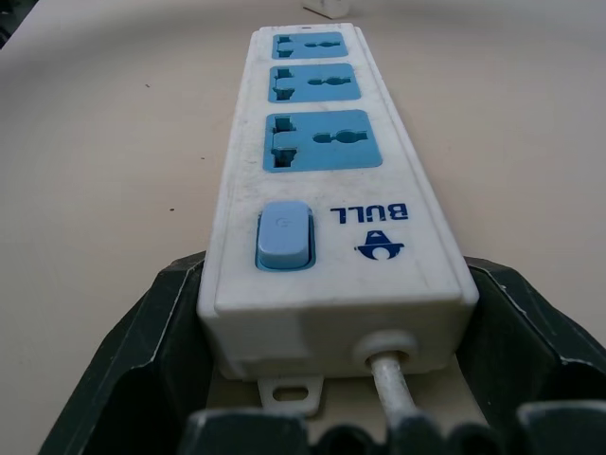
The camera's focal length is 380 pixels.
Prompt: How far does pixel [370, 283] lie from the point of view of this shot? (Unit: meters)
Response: 0.073

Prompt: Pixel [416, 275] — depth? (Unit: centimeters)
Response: 7.3

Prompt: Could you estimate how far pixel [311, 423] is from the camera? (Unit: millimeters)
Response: 89

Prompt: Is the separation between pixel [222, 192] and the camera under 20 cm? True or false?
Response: true

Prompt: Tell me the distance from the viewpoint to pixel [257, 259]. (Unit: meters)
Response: 0.078

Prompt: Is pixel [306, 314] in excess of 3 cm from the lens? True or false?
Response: true

